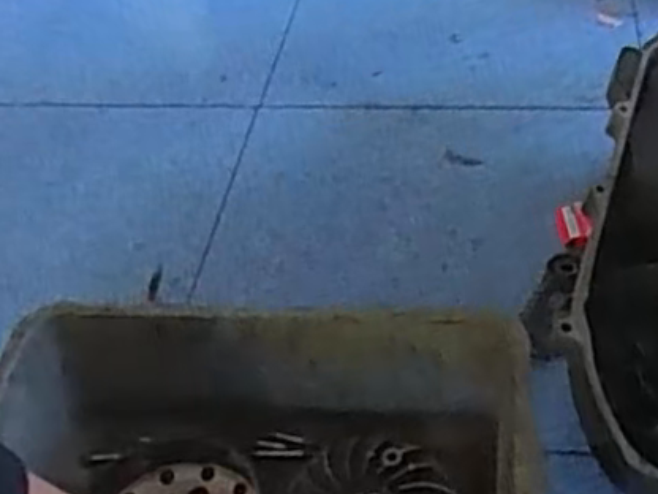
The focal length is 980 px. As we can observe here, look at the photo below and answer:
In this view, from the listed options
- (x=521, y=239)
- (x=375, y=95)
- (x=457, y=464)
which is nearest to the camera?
(x=457, y=464)

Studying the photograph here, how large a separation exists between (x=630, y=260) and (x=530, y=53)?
414mm

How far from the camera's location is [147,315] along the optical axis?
0.689 m

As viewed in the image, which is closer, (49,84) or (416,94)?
(416,94)

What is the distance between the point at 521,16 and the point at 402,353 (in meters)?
0.572

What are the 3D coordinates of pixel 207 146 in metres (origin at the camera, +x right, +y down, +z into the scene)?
(-0.127, -0.106, 1.031)

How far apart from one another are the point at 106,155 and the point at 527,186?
0.447 m

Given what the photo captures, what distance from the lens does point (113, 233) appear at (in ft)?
3.062

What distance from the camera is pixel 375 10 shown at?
1.151 metres

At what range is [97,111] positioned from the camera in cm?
109.8

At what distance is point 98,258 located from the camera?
3.047 ft

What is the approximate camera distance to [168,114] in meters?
1.071

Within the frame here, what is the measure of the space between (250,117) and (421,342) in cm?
45.9

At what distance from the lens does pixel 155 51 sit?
47.70 inches

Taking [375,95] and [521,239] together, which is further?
[375,95]

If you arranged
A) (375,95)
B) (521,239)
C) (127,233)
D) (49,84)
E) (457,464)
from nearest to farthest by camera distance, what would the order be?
(457,464) → (521,239) → (127,233) → (375,95) → (49,84)

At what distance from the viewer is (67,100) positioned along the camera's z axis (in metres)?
1.121

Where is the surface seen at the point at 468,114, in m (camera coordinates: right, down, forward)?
(0.142, -0.134, 0.981)

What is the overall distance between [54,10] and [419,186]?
693 mm

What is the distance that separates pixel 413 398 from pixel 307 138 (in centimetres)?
38.4

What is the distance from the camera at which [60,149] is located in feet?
3.503

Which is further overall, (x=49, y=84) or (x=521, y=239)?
(x=49, y=84)

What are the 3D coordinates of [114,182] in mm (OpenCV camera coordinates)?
(-216, -65, 1002)
